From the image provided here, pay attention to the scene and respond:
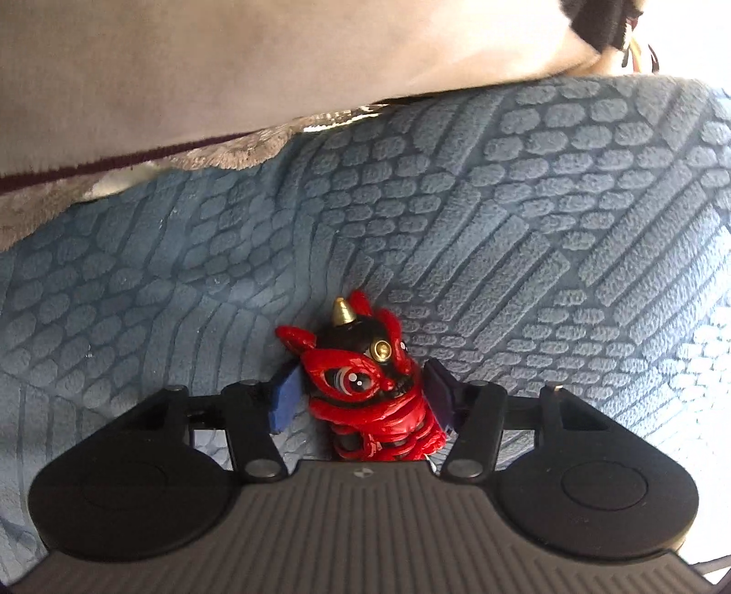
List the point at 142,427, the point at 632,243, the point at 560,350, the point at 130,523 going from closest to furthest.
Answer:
the point at 130,523 < the point at 142,427 < the point at 632,243 < the point at 560,350

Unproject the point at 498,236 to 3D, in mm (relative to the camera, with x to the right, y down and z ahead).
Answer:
(50, -19, 119)

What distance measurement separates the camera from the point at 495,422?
7.7 centimetres

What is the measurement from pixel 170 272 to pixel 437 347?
0.121 m

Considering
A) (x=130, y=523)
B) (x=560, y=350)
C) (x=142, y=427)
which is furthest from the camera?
(x=560, y=350)

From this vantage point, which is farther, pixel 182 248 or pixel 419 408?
pixel 419 408

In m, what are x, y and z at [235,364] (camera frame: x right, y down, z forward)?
(-0.049, 0.029, 0.122)

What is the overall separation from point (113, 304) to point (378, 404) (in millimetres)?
100

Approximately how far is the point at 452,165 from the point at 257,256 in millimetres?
81

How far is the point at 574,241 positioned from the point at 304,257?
0.358ft

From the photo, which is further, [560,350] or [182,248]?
[560,350]

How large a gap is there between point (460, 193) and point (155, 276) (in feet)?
0.357

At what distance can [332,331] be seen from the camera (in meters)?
0.141

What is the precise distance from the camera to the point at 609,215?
9.6 centimetres

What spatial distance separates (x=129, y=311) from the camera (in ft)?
0.292

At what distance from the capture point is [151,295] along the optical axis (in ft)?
0.313

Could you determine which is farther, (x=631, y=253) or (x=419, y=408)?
(x=419, y=408)

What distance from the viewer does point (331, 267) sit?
15.2cm

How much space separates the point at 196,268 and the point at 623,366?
178 millimetres

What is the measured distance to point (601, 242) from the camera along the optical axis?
0.333 ft

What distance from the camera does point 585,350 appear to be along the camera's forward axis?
12.4 centimetres

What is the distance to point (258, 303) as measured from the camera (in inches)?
5.11

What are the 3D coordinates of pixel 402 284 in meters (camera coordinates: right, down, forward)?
(0.017, -0.002, 0.149)
